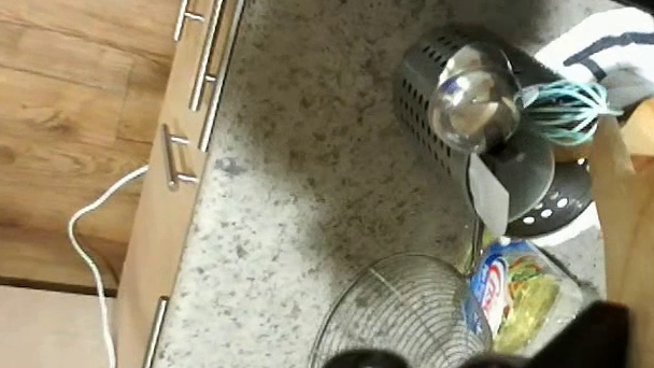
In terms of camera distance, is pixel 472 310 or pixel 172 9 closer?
pixel 472 310

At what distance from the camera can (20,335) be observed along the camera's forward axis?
1417 millimetres

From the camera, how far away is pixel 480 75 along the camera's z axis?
473mm

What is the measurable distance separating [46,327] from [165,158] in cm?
59.9

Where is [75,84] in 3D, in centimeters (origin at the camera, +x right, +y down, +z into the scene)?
(-43.0, -17.1, 152.1)

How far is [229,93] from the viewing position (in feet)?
2.180

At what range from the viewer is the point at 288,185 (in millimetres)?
706

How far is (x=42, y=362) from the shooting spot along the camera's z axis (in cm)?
136.0

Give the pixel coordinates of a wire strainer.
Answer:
[395,308]

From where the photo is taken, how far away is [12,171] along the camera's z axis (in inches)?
61.54

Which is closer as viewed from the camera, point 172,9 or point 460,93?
point 460,93

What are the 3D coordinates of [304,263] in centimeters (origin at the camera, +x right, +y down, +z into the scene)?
(-1.9, 7.3, 73.9)

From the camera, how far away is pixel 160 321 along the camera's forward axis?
813mm

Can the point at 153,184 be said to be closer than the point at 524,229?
No

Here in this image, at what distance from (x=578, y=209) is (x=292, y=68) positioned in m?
0.261

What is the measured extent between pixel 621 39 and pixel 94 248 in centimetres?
121.8

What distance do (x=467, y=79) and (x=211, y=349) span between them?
0.403 meters

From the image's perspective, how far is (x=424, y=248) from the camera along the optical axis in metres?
0.759

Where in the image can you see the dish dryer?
[425,93]
